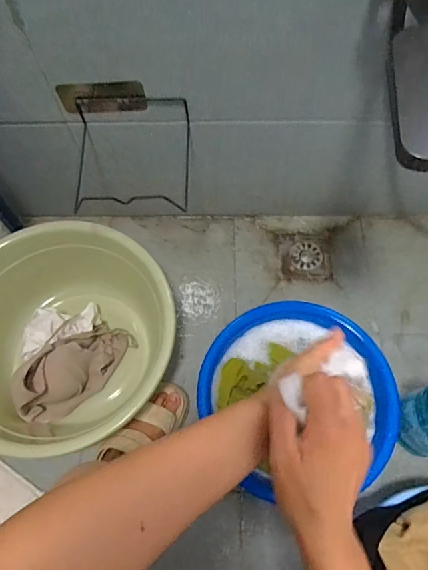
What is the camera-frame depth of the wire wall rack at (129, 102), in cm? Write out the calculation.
Opposite edges: (62, 104), (187, 105)
Physical span across the view ~ 21.3 cm
Apparent span = sqrt((187 - 62)**2 + (105 - 104)**2) = 125 px
Focal length ~ 400 px
Distance from the camera = focal length * physical span / apparent span = 400 * 21.3 / 125 = 68.2 cm
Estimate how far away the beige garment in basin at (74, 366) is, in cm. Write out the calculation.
Opposite edges: (17, 413), (126, 331)
Physical span across the view ~ 26.0 cm
Apparent span = sqrt((126 - 17)**2 + (413 - 331)**2) = 136 px
Distance from the camera = focal length * physical span / apparent span = 400 * 26.0 / 136 = 76.5 cm
